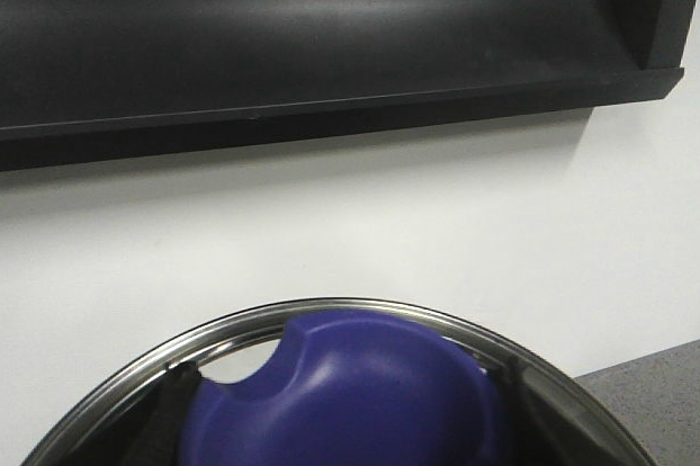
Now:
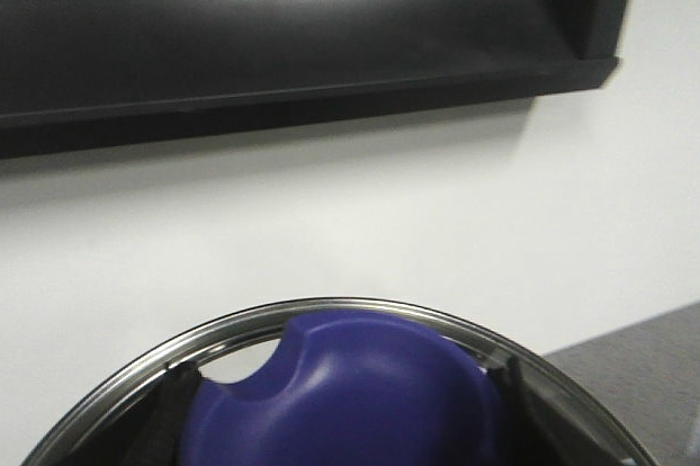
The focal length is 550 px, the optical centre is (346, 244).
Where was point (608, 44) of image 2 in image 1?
[672, 54]
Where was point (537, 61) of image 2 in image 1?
[598, 71]
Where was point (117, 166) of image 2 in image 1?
[182, 170]
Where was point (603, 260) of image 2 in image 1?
[661, 275]
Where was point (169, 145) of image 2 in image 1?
[230, 152]
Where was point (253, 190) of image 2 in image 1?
[308, 196]
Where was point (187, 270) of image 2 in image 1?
[243, 273]
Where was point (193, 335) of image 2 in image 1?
moved
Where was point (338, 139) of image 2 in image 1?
[392, 147]
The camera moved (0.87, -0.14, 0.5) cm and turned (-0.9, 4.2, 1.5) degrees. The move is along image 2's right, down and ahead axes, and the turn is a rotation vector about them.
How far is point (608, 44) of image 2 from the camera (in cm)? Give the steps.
Same point in image 1: (672, 54)
Lens distortion: small
With the camera's turn undone = (672, 54) rotated by (0.9, -4.2, -1.5) degrees = (616, 44)
Shift in x = 616 - 608 = 8 px, too small to triangulate
Depth by eye ≈ 41.5 cm
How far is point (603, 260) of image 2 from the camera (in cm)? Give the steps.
Same point in image 1: (661, 275)
Lens distortion: small
With the camera's turn undone = (661, 275) rotated by (0.9, -4.2, -1.5) degrees = (610, 258)
Shift in x = 610 - 603 = 7 px, too small to triangulate
Depth by eye ≈ 60.6 cm
